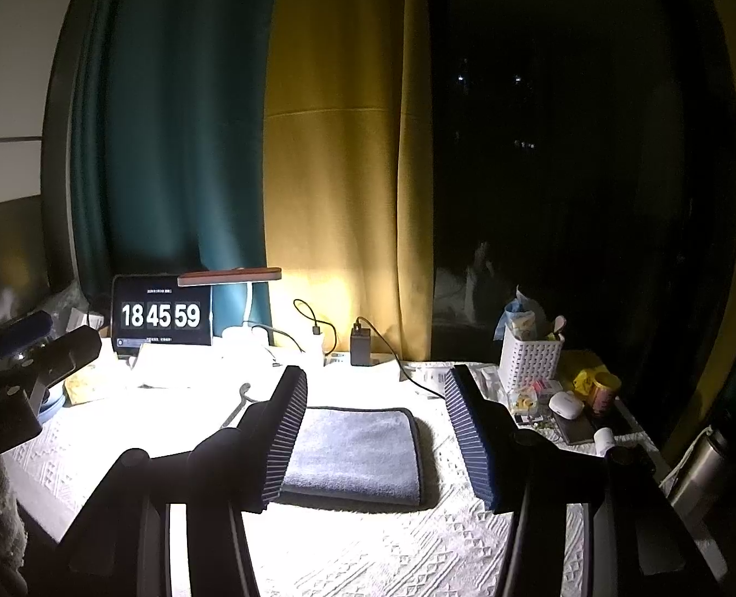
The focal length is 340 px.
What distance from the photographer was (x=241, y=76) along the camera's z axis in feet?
1.687

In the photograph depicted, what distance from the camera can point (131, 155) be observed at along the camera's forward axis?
57.2cm

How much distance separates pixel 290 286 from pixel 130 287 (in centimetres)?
37.4

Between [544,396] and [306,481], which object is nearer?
[306,481]

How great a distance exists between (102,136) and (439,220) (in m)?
0.792

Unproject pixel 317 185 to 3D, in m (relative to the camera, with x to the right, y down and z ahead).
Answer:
(-0.089, -0.196, 0.563)

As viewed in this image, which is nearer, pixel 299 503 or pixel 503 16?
pixel 299 503

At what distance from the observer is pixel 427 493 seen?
0.380 metres

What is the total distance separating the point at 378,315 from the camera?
66.1cm

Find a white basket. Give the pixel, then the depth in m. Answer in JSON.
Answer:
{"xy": [531, 357], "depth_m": 0.549}

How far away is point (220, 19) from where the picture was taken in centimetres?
44.6

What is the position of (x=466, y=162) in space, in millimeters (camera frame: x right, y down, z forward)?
(180, -249, 566)

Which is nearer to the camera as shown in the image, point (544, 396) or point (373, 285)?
point (544, 396)

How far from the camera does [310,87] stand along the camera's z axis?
488 millimetres

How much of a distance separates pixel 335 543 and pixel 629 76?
1023 millimetres

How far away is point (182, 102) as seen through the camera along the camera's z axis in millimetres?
540

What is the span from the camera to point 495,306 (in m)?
0.653

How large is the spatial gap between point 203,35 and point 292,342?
0.678m
